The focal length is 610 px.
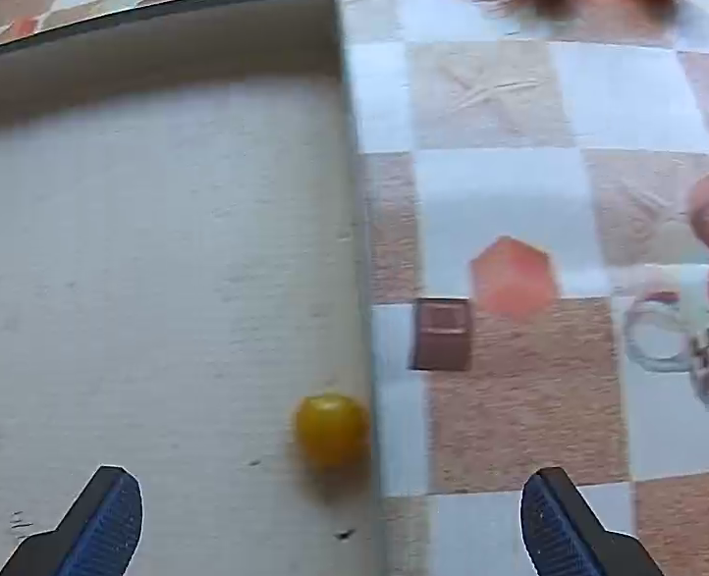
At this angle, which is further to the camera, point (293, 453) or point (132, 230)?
point (132, 230)

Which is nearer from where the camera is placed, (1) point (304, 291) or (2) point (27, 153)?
(1) point (304, 291)

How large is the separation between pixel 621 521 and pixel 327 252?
0.438ft

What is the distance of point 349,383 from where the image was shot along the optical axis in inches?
7.47

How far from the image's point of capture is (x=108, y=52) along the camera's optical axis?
0.252 metres

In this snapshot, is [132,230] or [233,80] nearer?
[132,230]

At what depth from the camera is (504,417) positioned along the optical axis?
185mm

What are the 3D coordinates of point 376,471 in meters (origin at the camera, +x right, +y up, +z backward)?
(0.007, -0.053, -0.169)

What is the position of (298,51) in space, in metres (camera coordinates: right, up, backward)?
(-0.024, 0.105, -0.254)

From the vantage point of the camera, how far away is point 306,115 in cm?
23.8

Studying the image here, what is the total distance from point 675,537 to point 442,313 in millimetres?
109

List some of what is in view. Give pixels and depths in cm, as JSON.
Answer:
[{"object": "white tray", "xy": [128, 233], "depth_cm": 21.9}, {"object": "yellow tomato", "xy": [330, 428], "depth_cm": 16.7}]

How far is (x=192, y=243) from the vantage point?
0.215m

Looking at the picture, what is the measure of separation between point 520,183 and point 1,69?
245mm

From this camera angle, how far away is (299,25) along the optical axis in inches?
9.74

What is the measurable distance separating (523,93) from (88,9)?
236 millimetres

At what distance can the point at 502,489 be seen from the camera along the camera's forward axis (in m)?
0.176

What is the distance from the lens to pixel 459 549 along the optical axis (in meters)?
0.169
